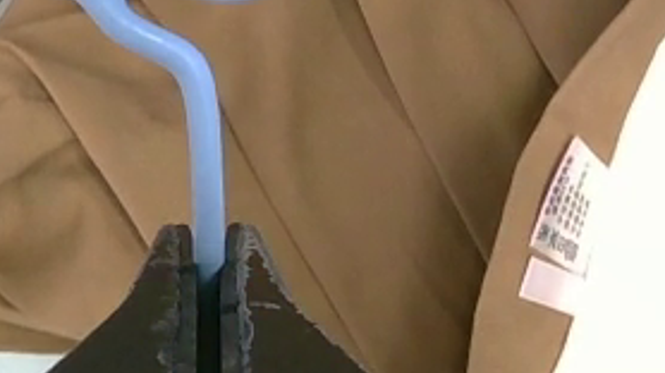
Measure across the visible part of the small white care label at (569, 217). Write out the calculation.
Physical size: about 3.5 cm
Opposite edges: (555, 262), (592, 151)
Size in pixels = sqrt((592 - 555)^2 + (262 - 151)^2) = 117 px
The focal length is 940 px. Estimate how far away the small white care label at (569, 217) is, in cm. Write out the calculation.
Depth = focal length * physical size / size in pixels = 940 * 3.5 / 117 = 28.1 cm
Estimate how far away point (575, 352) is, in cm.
26.0
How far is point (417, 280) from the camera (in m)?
0.295
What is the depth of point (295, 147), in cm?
31.1
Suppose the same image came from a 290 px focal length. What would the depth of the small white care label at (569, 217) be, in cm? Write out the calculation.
Depth = focal length * physical size / size in pixels = 290 * 3.5 / 117 = 8.7 cm
